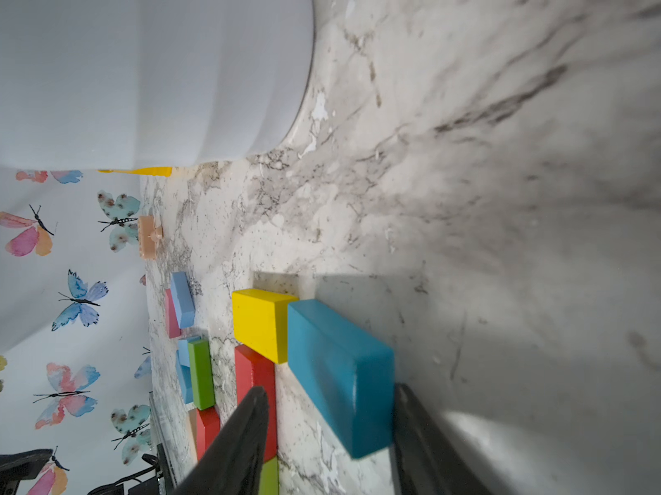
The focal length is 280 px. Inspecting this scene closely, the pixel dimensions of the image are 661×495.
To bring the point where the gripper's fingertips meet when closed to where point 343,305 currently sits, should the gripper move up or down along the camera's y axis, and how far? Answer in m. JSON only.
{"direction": "up", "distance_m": 0.027}

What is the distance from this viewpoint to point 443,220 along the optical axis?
0.085 m

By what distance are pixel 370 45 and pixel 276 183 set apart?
0.082 m

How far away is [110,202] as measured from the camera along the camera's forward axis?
28.27 inches

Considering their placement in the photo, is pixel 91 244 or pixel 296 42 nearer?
pixel 296 42

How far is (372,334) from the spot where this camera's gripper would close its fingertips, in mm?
30

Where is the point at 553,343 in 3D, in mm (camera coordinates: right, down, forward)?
(51, 21, 66)

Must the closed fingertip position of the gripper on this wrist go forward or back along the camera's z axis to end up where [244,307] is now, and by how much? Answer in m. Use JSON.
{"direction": "forward", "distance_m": 0.071}

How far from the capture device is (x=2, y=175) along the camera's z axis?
1.944 feet

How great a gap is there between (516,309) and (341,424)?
0.061 m

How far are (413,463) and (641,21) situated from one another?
10.4cm

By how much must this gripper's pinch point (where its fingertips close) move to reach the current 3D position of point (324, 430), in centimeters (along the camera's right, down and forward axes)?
(0.0, 3.3, 4.0)

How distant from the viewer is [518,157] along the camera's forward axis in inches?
2.72

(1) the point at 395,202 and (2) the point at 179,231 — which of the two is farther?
(2) the point at 179,231

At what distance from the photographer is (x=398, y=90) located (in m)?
0.093

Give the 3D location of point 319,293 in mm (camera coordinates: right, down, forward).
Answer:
(-6, 20, 133)

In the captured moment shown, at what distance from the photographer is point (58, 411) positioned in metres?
0.670

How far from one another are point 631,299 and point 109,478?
1.111 meters

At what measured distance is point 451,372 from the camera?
3.35 inches

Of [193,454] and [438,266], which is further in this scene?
[193,454]

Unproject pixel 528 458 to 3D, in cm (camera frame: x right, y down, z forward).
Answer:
(4.9, 4.9, 7.1)

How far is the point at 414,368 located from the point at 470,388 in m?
0.018

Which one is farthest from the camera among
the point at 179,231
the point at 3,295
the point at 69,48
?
the point at 3,295

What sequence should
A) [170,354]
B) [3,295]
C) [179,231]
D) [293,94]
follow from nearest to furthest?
[293,94] < [179,231] < [170,354] < [3,295]

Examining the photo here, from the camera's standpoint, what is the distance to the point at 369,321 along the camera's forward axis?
0.110 m

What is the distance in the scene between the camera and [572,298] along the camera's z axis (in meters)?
0.063
